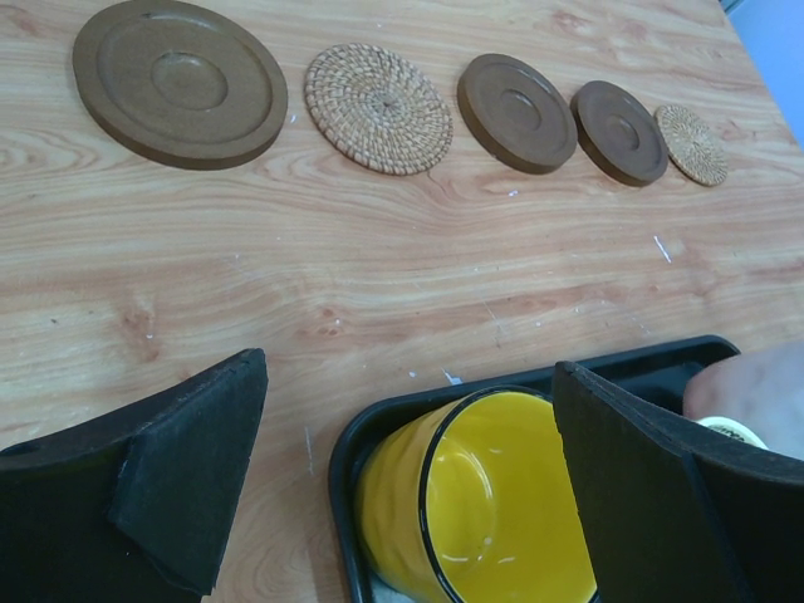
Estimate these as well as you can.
Q: Which way, and how far, should the hand shift sideways to be centered on the yellow cup at column 503, row 515?
A: right by 48 mm
Q: What's the camera's distance to the yellow cup at column 503, row 515?
A: 248 mm
